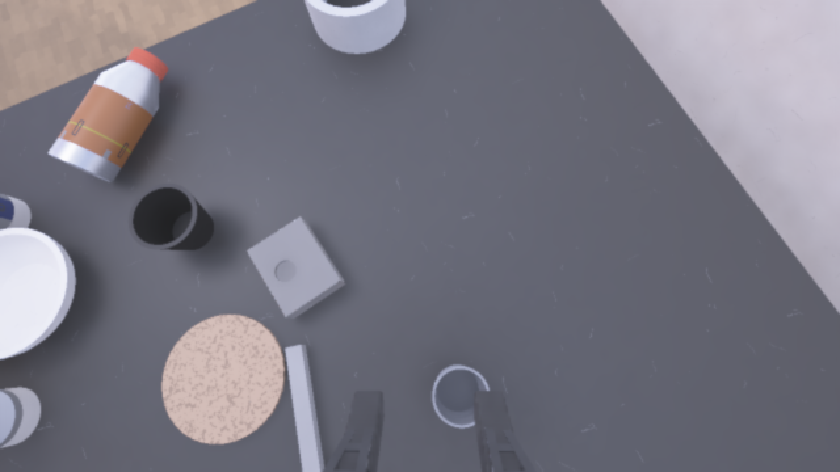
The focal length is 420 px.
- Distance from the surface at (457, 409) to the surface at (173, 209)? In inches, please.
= 11.4
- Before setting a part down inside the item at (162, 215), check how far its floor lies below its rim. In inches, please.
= 1.5
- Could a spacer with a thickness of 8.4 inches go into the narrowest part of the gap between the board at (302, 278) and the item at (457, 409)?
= no
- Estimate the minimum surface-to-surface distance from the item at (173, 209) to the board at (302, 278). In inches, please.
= 1.6
